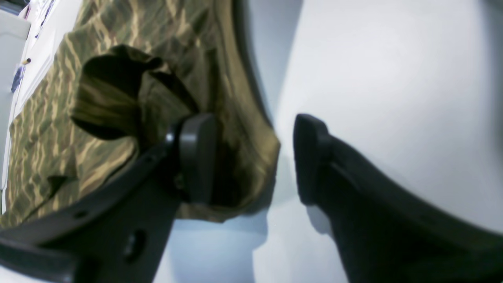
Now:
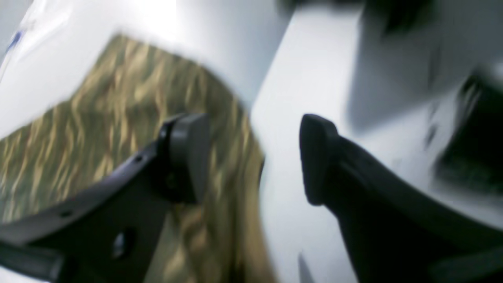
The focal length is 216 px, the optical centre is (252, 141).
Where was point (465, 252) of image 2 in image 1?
on the gripper
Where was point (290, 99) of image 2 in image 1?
[359, 119]
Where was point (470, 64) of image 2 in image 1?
out of view
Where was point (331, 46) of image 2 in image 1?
out of view
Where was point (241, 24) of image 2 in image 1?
out of view
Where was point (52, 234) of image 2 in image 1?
on the gripper
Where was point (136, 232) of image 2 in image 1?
on the gripper
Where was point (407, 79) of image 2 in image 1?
out of view
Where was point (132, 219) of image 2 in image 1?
on the gripper
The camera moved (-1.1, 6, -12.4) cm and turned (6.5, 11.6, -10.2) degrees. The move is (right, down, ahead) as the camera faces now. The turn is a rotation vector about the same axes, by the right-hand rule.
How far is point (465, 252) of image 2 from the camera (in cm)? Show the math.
Same point in image 1: it moves with the camera, so can't triangulate
Estimated depth ≈ 4.2 cm
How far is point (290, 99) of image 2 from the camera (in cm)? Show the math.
Same point in image 1: (359, 119)
Lens distortion: small
With the camera's turn undone = (359, 119) rotated by (-6.5, -11.6, 10.2) degrees = (309, 158)
Parallax in y = 158 - 99 = 59 px
Pixels from centre = 158 - 141 = 17 px
Depth = (focal length · move down - pixels from centre · move ahead) / parallax = (216 · 6 - 17 · (-12.4)) / 59 = (1296 - (-210.8)) / 59 = 1506.8 / 59 = 25.5 cm
